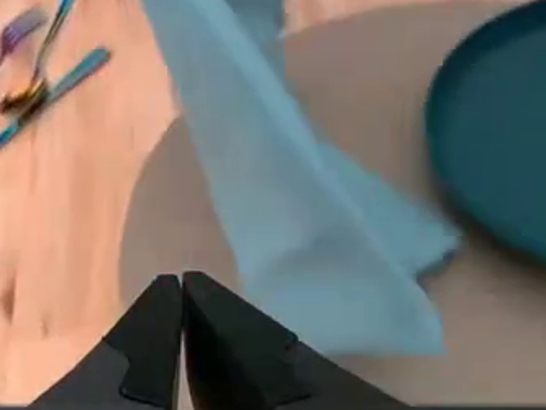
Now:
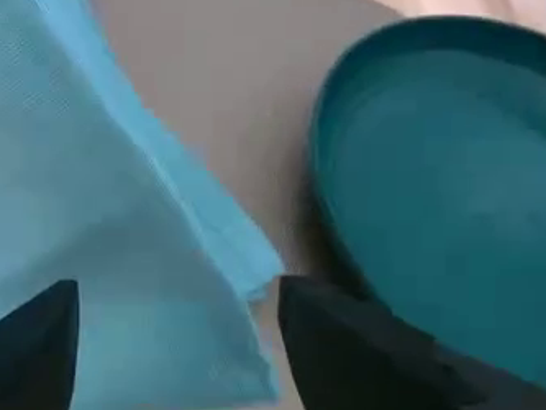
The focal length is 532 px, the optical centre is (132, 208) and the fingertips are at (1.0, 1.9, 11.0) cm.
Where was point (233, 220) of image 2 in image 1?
[392, 209]
